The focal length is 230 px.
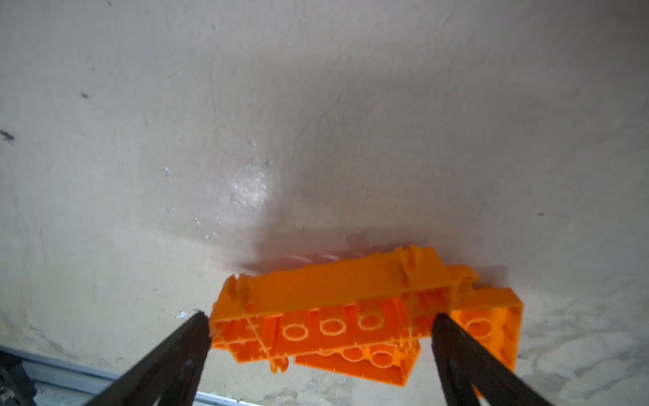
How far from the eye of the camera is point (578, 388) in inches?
5.20

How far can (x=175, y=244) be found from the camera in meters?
0.126

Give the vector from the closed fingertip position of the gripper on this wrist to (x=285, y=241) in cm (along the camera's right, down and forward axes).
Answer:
(-1.7, -3.1, 2.3)

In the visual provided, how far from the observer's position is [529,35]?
0.243ft

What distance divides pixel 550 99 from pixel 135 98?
0.528 ft

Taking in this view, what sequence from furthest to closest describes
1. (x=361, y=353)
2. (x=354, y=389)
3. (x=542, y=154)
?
(x=354, y=389) → (x=361, y=353) → (x=542, y=154)

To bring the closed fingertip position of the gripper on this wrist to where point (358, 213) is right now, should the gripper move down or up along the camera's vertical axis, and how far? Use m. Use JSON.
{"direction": "up", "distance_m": 0.044}

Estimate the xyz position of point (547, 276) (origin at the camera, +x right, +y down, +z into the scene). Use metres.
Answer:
(0.106, 0.033, 0.107)

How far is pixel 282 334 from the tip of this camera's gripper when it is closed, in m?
0.017

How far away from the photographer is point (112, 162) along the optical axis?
111mm

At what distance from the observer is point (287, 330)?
0.311 ft

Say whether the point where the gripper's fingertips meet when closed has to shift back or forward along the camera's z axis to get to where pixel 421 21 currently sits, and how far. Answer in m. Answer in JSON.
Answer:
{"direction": "back", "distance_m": 0.018}

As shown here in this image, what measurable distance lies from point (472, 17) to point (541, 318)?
0.135 meters

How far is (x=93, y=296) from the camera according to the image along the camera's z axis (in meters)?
0.153

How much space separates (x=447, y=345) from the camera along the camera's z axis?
8.4 cm

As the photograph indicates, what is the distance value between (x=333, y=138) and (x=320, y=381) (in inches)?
6.13

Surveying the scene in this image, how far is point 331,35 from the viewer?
0.264ft

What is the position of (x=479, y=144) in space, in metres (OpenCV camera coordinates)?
(0.061, -0.020, 0.088)

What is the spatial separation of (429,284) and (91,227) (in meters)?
0.176

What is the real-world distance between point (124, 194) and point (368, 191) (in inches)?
4.84

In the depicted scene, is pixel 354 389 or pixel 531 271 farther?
pixel 354 389

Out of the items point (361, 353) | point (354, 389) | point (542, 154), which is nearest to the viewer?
point (542, 154)

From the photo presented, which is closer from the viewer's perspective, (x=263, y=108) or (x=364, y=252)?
(x=263, y=108)

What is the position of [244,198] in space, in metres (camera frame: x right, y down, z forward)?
(-0.036, -0.001, 0.110)

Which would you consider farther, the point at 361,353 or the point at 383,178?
the point at 361,353

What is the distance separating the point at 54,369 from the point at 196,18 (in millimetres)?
298

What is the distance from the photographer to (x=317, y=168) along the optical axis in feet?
0.327
